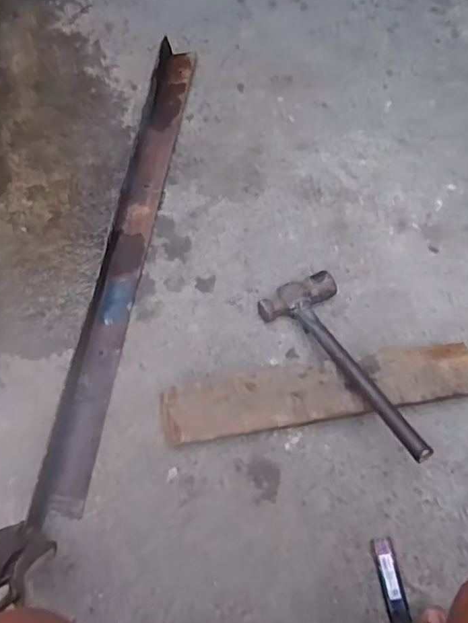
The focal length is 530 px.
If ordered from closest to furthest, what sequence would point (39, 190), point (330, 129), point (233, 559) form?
point (233, 559)
point (39, 190)
point (330, 129)

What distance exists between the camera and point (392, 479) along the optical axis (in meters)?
0.661

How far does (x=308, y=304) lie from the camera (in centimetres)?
69.7

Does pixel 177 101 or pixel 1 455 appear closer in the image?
pixel 1 455

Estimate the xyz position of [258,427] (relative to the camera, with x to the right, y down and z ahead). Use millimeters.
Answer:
(27, 133, 629)

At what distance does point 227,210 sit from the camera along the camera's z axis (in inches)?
30.39

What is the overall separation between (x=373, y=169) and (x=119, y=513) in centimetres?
59.8

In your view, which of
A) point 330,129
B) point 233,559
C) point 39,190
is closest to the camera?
point 233,559

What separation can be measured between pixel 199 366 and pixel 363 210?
339mm

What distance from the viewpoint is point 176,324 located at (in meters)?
0.706

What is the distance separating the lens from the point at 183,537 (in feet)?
2.038

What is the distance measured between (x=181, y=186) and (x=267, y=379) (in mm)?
323

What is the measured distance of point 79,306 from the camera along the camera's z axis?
704mm

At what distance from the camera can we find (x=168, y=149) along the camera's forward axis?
79.8 cm

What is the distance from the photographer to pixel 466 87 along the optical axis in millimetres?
873

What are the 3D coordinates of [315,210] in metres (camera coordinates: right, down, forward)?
(0.121, -0.152, 0.784)

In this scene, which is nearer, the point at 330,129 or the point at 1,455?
the point at 1,455

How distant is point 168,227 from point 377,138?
36.5 cm

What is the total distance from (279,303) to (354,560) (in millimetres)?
306

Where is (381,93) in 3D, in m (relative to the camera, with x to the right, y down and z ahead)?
(0.245, -0.364, 0.863)

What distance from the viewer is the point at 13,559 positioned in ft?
1.592

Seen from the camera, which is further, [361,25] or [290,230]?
[361,25]

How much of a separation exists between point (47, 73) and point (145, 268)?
15.73 inches
